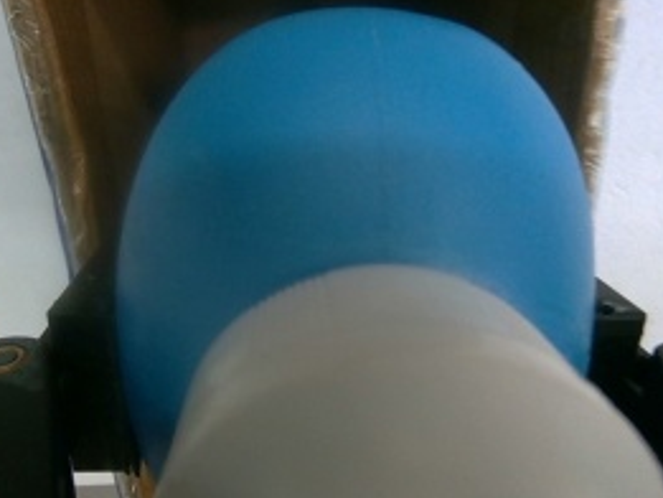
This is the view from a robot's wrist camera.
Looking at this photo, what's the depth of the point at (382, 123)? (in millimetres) Approximately 77 mm
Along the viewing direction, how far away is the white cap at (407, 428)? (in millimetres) Approximately 54 mm
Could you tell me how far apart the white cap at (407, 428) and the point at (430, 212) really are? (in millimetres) Approximately 32 mm
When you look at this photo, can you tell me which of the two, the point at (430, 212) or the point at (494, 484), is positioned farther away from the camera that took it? The point at (430, 212)
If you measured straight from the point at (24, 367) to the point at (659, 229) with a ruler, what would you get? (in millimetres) Approximately 302 mm
